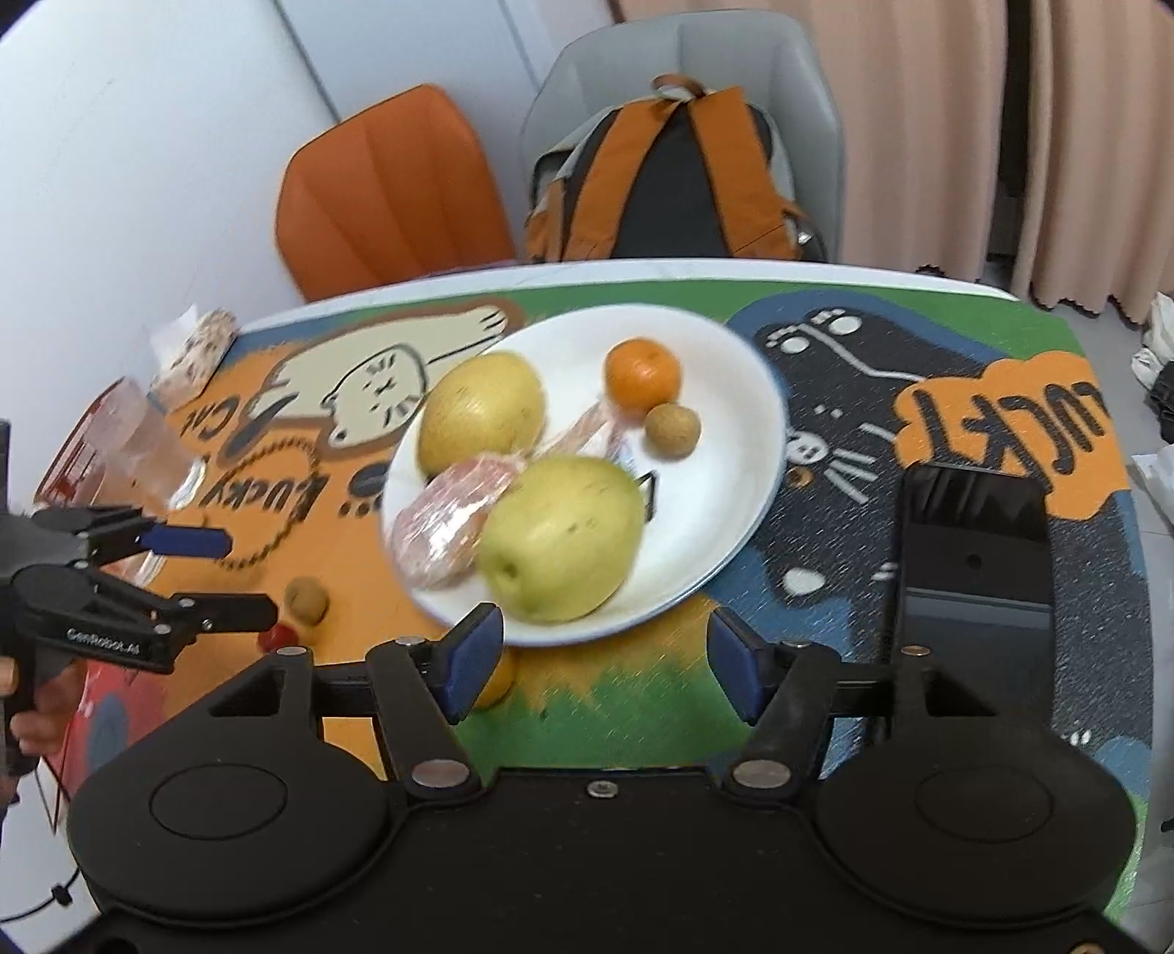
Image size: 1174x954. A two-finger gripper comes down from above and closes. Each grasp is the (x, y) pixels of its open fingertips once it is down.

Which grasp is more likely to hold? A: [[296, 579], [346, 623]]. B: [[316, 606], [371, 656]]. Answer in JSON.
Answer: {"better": "A", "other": "finger_hits_object"}

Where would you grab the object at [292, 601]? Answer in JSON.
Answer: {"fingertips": [[313, 564], [318, 654]]}

